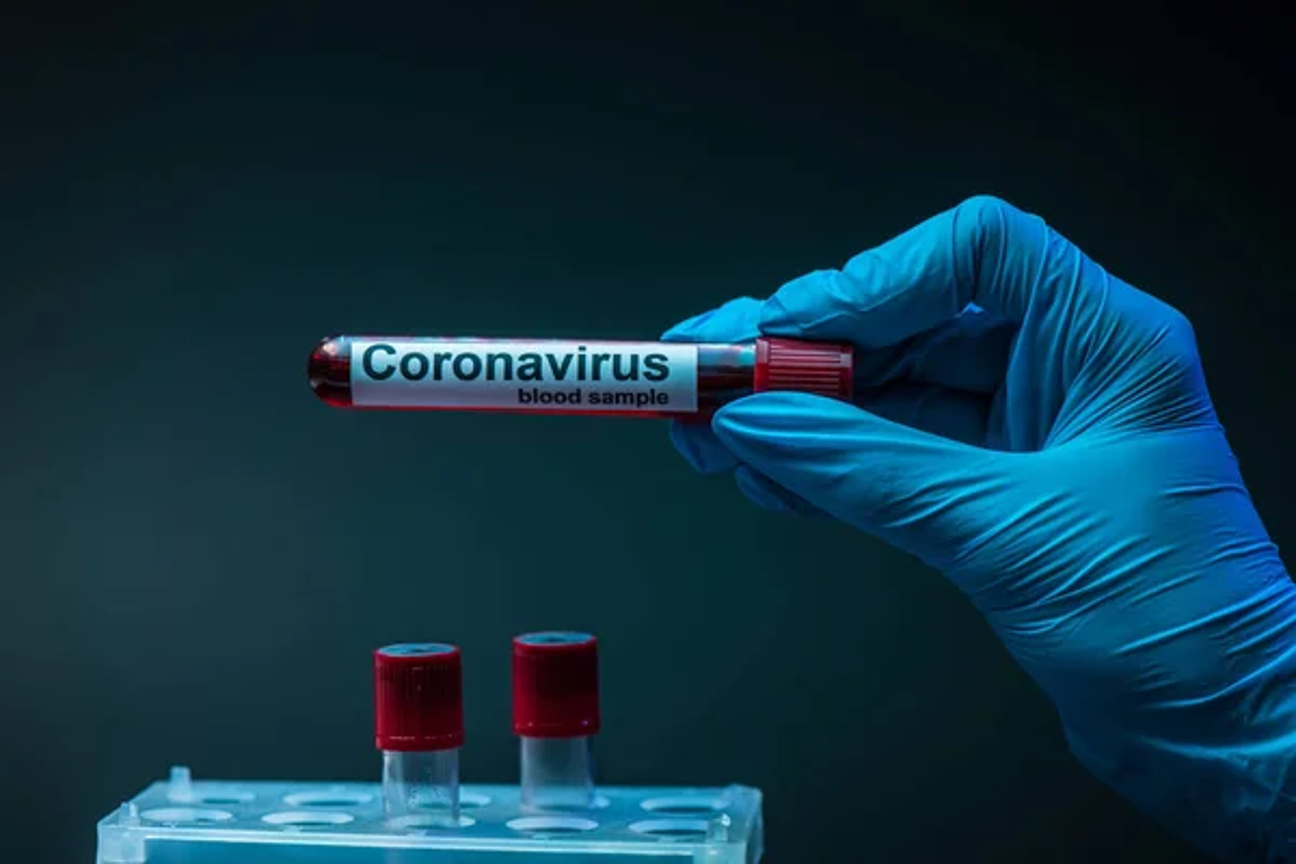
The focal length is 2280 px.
Input: The test tube at (x=571, y=374) is how far from the camera in cm? No need to be exact. Just the number.
Output: 43
Input: Estimate the distance from the camera to the test tube in rack at (x=420, y=729). In cm, please. No need to be exact. Just the number.
Output: 45
Input: Determine the distance from the rack hole at (x=186, y=815) to the test tube in rack at (x=420, y=729). In cm, please. No need to be exact. Just the number.
Output: 5
Input: Who is nearer to the camera, the rack hole at (x=186, y=815) or the point at (x=204, y=664)?
Output: rack hole at (x=186, y=815)
